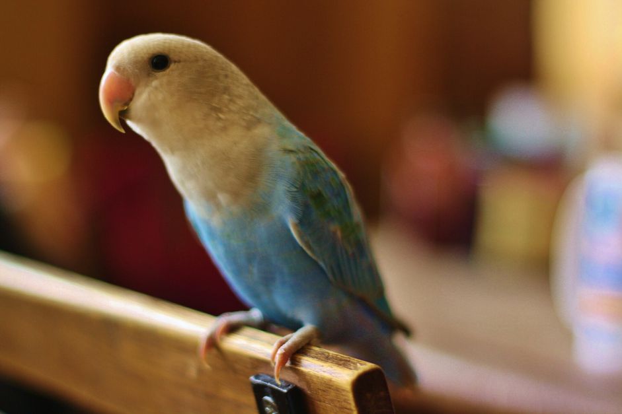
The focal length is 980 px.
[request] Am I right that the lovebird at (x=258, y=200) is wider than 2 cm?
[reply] yes
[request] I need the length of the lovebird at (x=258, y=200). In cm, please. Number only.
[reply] 14.0
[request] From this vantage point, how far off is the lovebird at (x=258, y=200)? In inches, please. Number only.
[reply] 12.4
